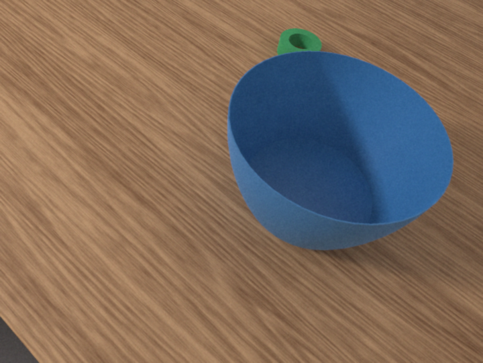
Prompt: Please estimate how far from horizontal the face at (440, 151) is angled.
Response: 86 deg

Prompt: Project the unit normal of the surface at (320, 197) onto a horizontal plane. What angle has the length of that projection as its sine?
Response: 0 deg

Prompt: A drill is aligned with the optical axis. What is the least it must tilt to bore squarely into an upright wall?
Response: 54 deg

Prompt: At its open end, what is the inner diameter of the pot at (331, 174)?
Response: 18.0 centimetres

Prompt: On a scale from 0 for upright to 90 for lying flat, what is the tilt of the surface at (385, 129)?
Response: 15 deg

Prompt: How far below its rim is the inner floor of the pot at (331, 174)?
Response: 9.4 centimetres

